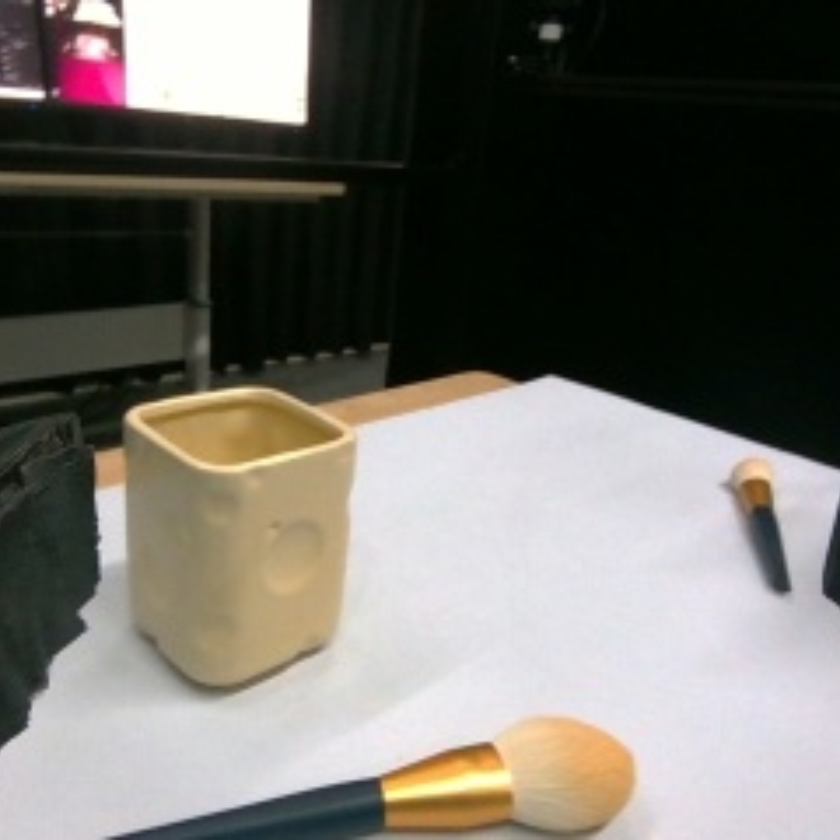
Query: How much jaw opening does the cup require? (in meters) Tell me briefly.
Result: The cup: about 0.098 meters.
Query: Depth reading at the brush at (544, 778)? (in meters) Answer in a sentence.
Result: It's about 0.273 meters away.
